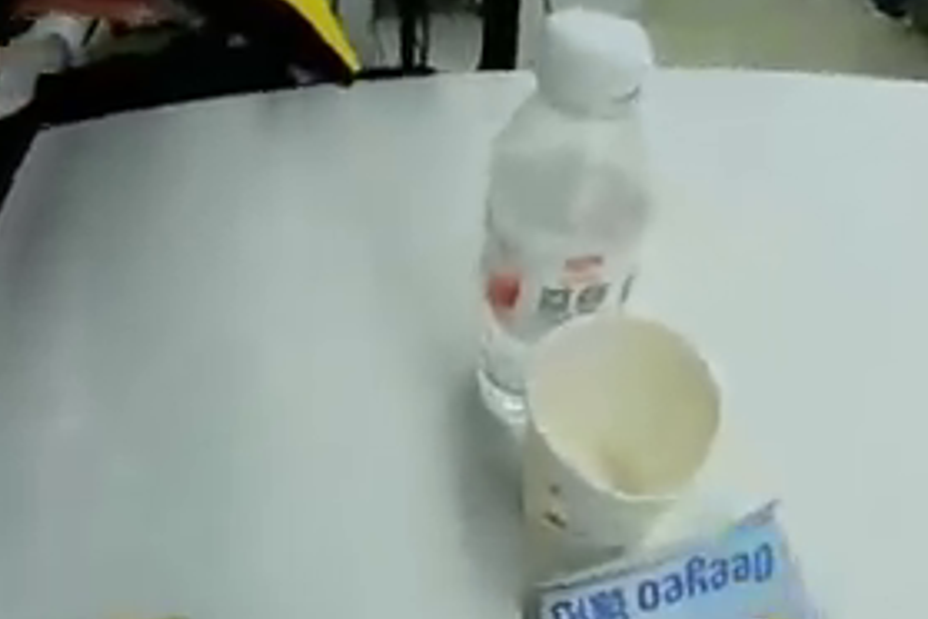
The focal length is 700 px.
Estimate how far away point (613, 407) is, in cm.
26.9
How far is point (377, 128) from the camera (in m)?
0.470
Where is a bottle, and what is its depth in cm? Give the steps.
Position in the image: (560, 257)
Edges: (482, 218), (645, 233)
Size in pixels = sqrt((645 - 482)^2 + (233 - 218)^2) = 164 px
Physical size ≈ 5.5 cm
Depth = focal length * physical size / size in pixels = 700 * 5.5 / 164 = 23.5 cm
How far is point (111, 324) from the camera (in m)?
0.342
